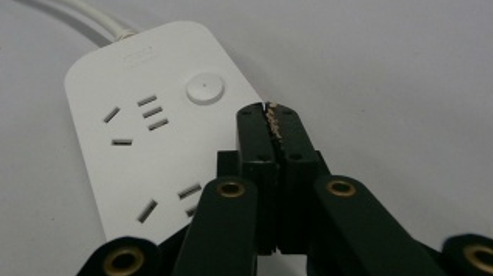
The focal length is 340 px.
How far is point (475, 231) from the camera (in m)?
0.125
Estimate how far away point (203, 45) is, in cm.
14.8
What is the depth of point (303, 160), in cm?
7.5
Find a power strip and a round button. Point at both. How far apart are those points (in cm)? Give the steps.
Power strip: at (160, 89), depth ≈ 13.4 cm
Round button: at (205, 87), depth ≈ 13.1 cm
Gap across the image ≈ 1.8 cm
Depth gap = 13.4 - 13.1 = 0.3 cm
Distance = √(gap across the image² + depth gap²) = √(1.8² + 0.3²) = 1.8 cm
